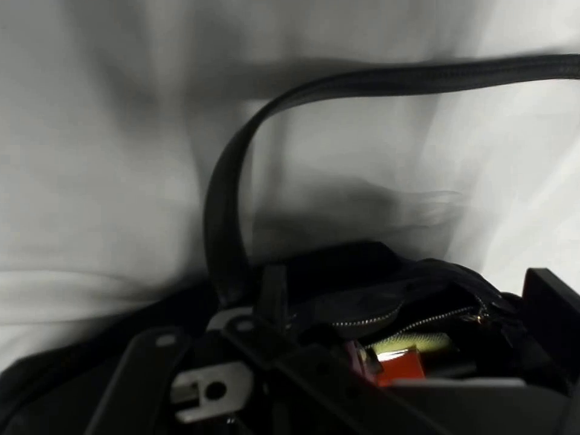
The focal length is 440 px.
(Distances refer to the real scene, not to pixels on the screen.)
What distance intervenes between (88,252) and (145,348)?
4.36 inches

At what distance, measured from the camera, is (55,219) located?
0.186 metres

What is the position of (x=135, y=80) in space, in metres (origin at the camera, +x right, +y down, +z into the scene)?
(-0.054, -0.048, 0.161)

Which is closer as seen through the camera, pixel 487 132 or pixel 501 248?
pixel 487 132

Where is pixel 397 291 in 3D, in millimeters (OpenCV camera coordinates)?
(59, 41, 240)

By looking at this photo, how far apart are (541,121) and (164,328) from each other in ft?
0.758

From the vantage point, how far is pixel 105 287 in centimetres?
21.5

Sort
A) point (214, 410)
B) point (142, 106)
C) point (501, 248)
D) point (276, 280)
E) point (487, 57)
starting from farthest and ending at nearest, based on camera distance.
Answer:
1. point (501, 248)
2. point (487, 57)
3. point (142, 106)
4. point (276, 280)
5. point (214, 410)

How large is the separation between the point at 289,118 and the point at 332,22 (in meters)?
0.042

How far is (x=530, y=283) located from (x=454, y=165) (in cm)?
10.7

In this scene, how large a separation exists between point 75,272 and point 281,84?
12.4 cm

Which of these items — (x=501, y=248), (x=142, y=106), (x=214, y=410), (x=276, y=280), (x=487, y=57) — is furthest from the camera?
(x=501, y=248)

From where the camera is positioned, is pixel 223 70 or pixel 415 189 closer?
pixel 223 70

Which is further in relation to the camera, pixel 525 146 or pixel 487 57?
pixel 525 146

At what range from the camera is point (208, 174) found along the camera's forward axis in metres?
0.196

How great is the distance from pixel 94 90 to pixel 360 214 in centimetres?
14.2

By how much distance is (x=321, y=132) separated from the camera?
0.200 meters

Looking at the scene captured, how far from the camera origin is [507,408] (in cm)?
8.6

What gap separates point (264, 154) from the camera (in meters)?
0.198

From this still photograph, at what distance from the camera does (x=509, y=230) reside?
30.3 centimetres

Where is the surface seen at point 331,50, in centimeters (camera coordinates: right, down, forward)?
(1.7, -6.6, 17.6)

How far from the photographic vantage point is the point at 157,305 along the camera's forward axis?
0.765ft

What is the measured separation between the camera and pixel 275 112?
0.184 m
